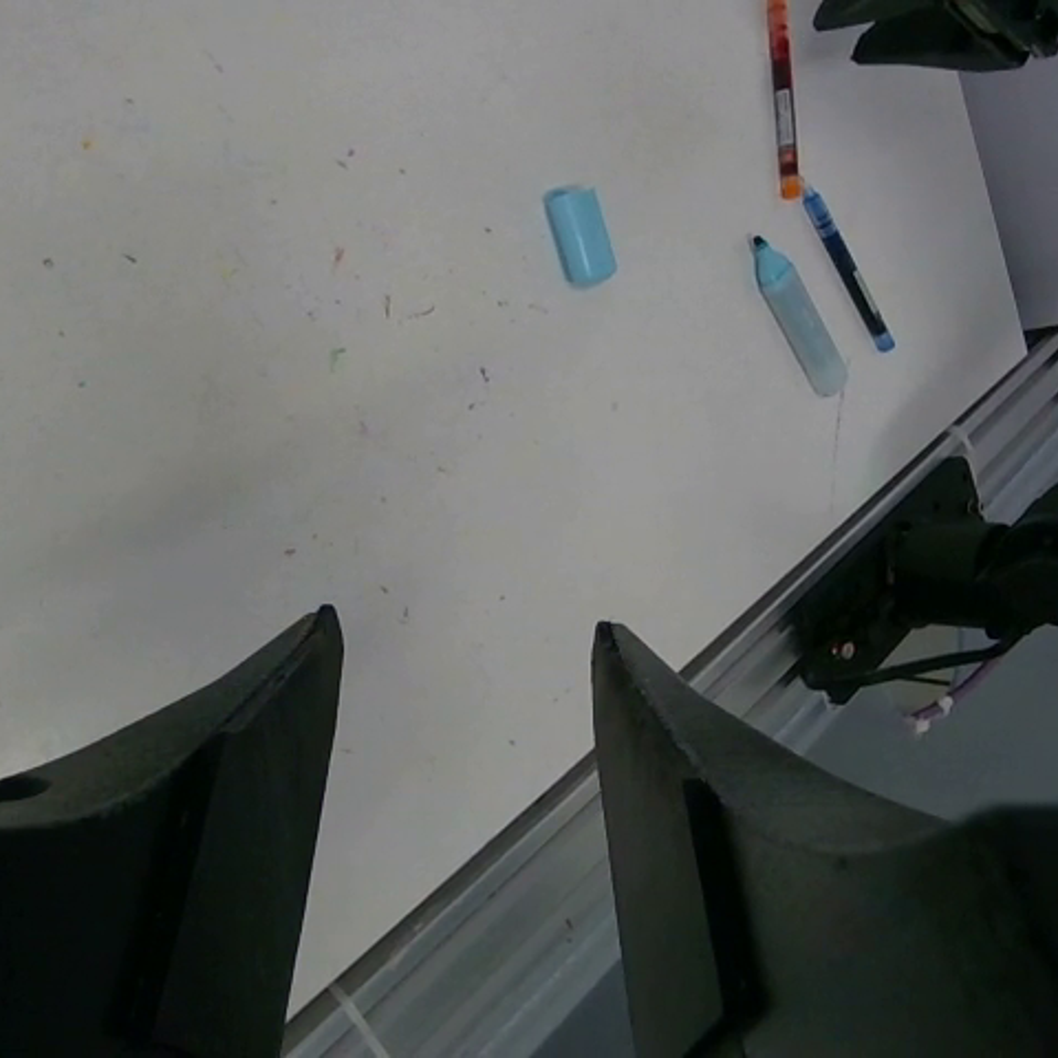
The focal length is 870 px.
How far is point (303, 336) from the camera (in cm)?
32.9
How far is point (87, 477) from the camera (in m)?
0.288
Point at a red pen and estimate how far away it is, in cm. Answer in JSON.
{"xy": [781, 67], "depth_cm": 47.6}
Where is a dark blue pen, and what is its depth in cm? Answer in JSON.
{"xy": [816, 208], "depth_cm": 49.8}
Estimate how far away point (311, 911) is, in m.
0.335
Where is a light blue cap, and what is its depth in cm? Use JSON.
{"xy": [576, 210], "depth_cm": 38.6}
